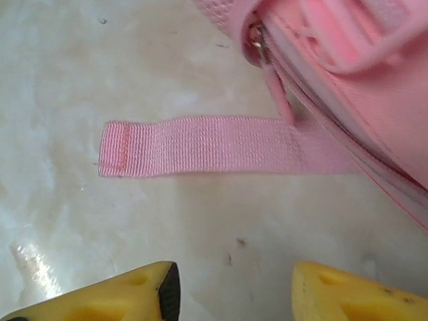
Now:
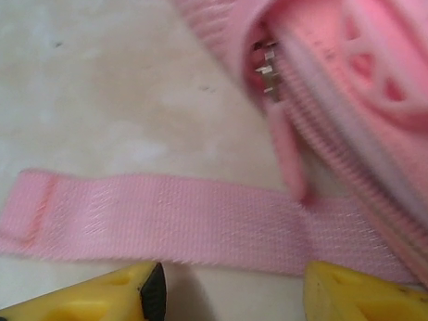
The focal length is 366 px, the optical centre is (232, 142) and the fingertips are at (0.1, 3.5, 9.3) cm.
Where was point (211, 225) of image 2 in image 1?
[235, 147]
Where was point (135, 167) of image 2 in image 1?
[180, 112]
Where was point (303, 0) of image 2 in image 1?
out of view
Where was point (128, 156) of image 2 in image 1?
[173, 104]
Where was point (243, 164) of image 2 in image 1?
[252, 102]
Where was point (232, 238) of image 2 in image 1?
[250, 153]
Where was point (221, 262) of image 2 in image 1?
[243, 168]
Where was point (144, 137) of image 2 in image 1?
[182, 89]
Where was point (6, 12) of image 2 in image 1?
out of view
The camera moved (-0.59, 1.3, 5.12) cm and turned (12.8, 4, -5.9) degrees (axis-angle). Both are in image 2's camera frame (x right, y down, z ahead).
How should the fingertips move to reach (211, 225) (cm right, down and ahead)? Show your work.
Match in image 1: (235, 147)
Lens distortion: small
Corrected for the turn = (235, 147) rotated by (-12.8, -4, 5.9) degrees = (204, 229)
Shift in x = 204 − 211 = -7 px, too small to triangulate
Estimated depth ≈ 10.9 cm
Right of the camera = (x − centre x) × depth ÷ focal length = (211 − 232) × 10.9 ÷ 366 = -0.6 cm
Down from the camera = (y − centre y) × depth ÷ focal length = (225 − 142) × 10.9 ÷ 366 = 2.5 cm
From the fingertips = (right, down, depth) − fingertips = (-0.6, 2.5, 10.9) − (0.1, 3.5, 9.3) = (-0.7, -1.0, 1.6) cm
Between the fingers? no
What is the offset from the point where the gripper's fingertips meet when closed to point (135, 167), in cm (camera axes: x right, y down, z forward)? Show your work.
Match in image 1: (180, 112)
Lens distortion: small
Corrected for the turn = (180, 112) rotated by (-12.8, -4, 5.9) degrees = (152, 188)
Shift in y = 188 − 167 = 21 px
Pixels from centre = 188 − 142 = 46 px
Depth = (focal length × move down − pixels from centre × move ahead) ÷ shift = (366 × 1.3 − 46 × 5.12) ÷ 21 = (475.8 − 235.52) ÷ 21 = 240.28 ÷ 21 = 11.4 cm
Right of the camera = (x − centre x) × depth ÷ focal length = (135 − 232) × 11.4 ÷ 366 = -3.0 cm
Down from the camera = (y − centre y) × depth ÷ focal length = (167 − 142) × 11.4 ÷ 366 = 0.8 cm
From the fingertips = (right, down, depth) − fingertips = (-3.0, 0.8, 11.4) − (0.1, 3.5, 9.3) = (-3.1, -2.7, 2.1) cm
Between the fingers? no
